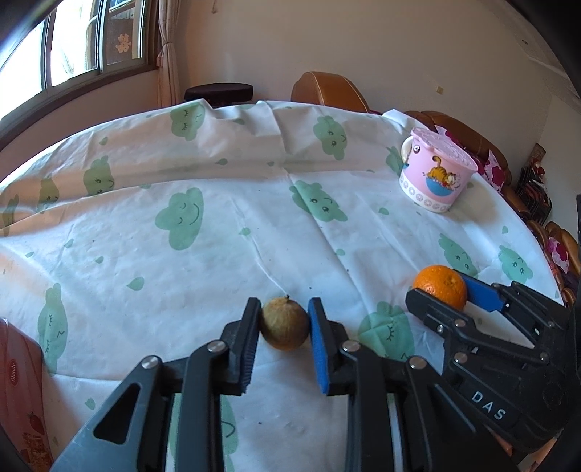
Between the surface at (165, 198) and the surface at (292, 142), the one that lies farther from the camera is the surface at (292, 142).
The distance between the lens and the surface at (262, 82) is 176 centimetres.
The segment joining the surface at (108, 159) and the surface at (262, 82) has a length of 222 centimetres.
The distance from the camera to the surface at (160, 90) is 141 centimetres.
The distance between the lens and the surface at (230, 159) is 22 centimetres.
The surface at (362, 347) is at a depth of 7 centimetres.
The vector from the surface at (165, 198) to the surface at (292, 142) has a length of 15 centimetres.
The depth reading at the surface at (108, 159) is 18 centimetres.
